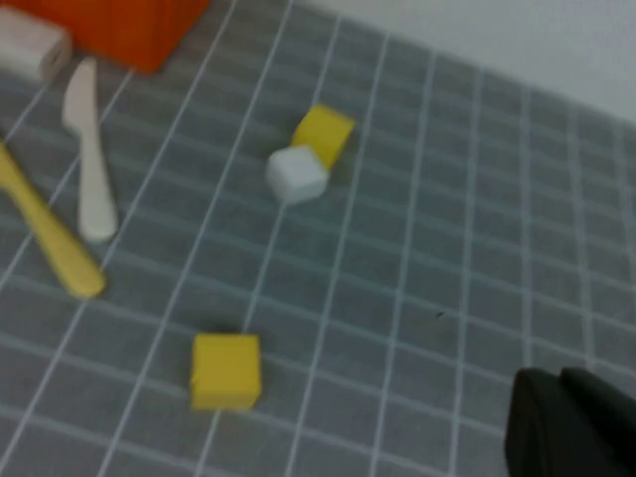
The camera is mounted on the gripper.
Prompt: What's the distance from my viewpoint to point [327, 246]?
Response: 442 mm

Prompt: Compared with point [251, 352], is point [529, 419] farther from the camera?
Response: no

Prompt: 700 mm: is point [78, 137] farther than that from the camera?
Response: no

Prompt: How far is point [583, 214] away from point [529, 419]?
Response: 482 mm

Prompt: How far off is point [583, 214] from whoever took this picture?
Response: 538 mm

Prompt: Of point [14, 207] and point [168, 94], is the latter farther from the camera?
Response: yes

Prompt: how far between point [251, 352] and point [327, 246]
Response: 123 mm

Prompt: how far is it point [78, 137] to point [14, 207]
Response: 73 mm

